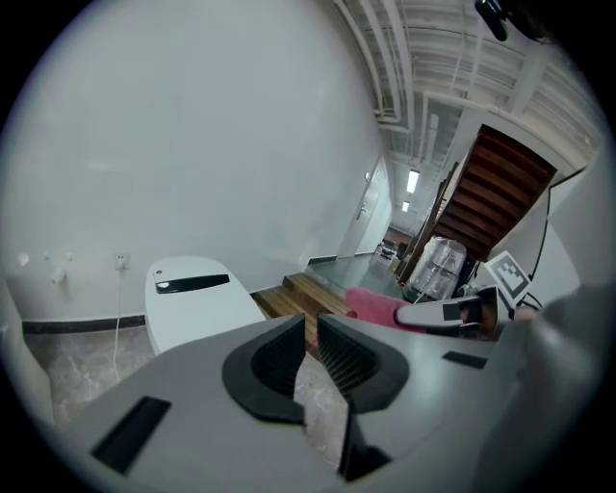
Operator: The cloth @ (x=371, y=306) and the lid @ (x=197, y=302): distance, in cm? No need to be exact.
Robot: 54 cm
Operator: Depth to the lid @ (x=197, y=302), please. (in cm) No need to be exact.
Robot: 41 cm
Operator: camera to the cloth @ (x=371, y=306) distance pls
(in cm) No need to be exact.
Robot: 18 cm
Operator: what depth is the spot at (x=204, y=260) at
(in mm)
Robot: 608 mm
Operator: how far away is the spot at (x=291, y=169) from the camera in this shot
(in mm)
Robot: 962 mm
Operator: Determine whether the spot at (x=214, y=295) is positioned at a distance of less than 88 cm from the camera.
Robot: Yes
